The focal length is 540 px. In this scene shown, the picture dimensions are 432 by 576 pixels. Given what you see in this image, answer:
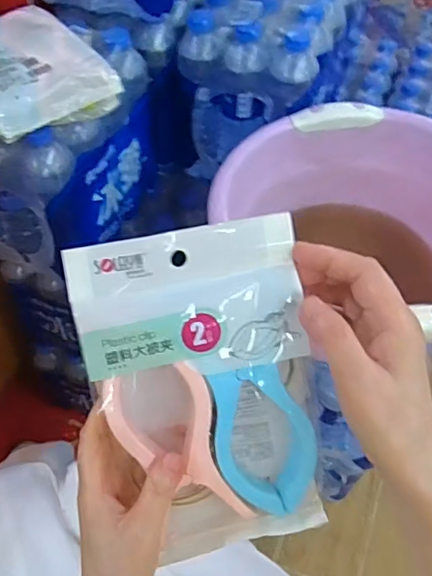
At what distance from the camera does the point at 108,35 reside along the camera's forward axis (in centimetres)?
69.2

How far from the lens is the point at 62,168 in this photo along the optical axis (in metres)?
0.62

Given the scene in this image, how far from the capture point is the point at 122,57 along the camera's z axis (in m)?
0.70

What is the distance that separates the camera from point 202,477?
0.34 metres

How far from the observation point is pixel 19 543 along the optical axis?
0.51 meters

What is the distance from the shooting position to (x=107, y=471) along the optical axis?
1.088ft

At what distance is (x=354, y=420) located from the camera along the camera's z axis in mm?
296

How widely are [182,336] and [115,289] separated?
48mm

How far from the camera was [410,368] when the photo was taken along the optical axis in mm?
298

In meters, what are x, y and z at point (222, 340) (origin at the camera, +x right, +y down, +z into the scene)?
(0.004, 0.032, 0.324)

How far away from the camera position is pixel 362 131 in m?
0.74

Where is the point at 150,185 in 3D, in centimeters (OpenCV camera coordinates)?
(-10.2, -15.4, 85.6)

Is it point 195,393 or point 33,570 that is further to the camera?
point 33,570

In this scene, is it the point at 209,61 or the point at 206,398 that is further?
the point at 209,61

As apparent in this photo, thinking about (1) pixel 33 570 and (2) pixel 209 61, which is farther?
(2) pixel 209 61

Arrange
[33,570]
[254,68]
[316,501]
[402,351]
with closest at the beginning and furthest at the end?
1. [402,351]
2. [316,501]
3. [33,570]
4. [254,68]

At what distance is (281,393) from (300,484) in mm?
66

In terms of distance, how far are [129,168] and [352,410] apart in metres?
0.55

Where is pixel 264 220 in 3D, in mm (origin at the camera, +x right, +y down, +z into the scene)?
(27, -37, 319)

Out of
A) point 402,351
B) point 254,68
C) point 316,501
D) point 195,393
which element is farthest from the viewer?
point 254,68

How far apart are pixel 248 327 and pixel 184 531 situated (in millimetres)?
153

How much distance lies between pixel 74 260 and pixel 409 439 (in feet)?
0.69
